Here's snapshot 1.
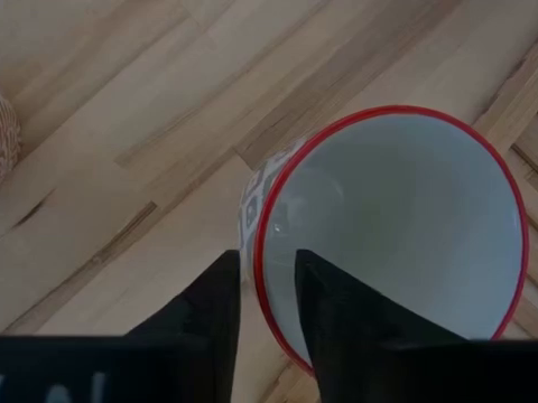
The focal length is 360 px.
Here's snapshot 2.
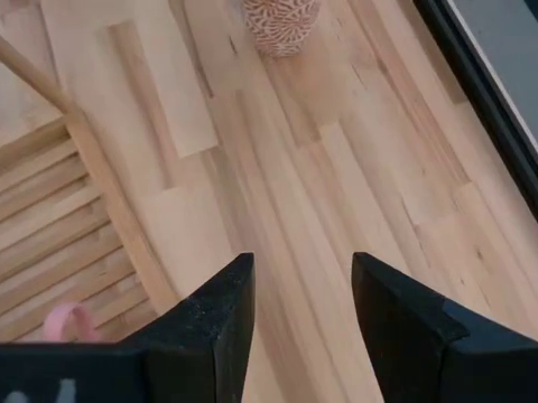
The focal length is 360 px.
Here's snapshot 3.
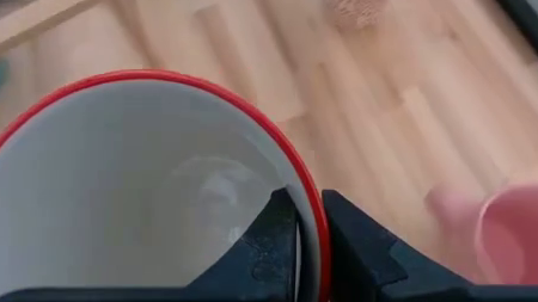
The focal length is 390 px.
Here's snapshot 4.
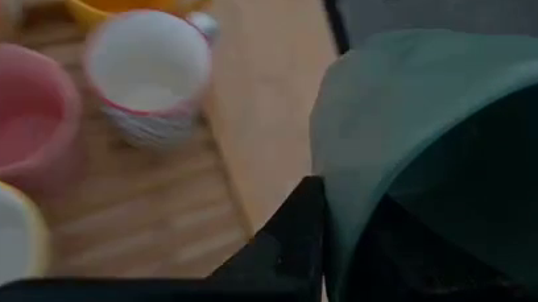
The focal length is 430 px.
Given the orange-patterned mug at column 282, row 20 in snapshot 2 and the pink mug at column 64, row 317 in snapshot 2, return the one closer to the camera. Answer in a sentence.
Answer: The pink mug is in front.
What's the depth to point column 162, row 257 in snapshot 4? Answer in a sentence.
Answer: Its depth is about 36.3 cm.
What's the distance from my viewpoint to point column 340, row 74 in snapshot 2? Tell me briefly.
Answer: Approximately 38.2 cm.
